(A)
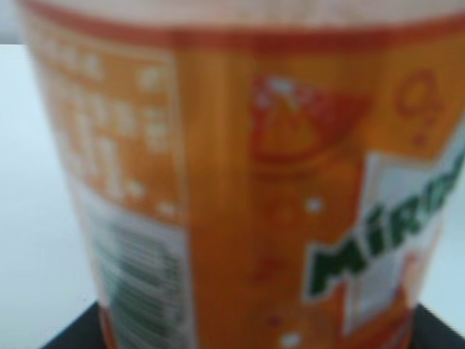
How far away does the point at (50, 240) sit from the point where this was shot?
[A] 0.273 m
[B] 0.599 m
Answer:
A
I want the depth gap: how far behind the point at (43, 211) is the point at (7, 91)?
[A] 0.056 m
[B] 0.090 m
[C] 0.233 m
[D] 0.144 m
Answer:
D
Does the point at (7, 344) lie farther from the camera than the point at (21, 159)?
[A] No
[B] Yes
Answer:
A
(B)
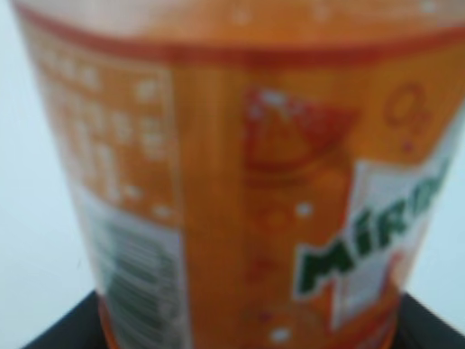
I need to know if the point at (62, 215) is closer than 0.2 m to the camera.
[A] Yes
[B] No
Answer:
B
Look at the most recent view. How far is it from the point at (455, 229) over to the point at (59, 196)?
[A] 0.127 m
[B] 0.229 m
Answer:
B
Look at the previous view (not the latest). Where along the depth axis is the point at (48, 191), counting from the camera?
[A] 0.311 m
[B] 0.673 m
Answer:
A
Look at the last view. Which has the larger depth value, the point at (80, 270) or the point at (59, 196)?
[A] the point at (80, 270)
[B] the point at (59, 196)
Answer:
B
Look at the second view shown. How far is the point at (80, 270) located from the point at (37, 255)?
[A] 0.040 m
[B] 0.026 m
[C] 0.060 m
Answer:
B
